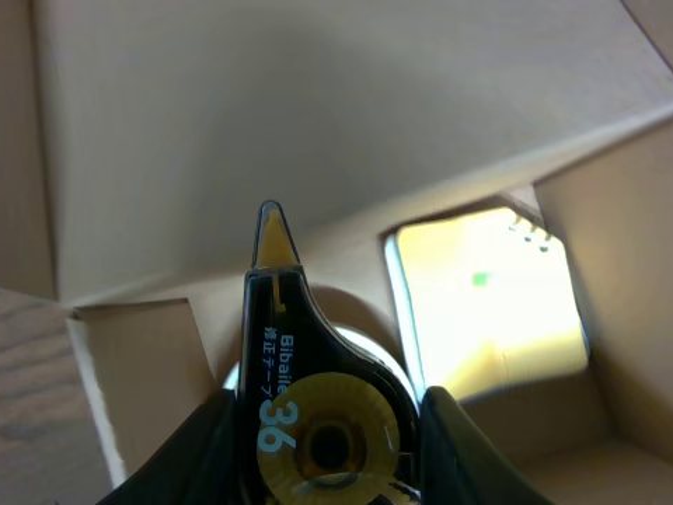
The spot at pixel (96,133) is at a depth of 14.1 cm.
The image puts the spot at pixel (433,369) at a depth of 20.2 cm.
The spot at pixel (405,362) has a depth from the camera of 22.0 cm.
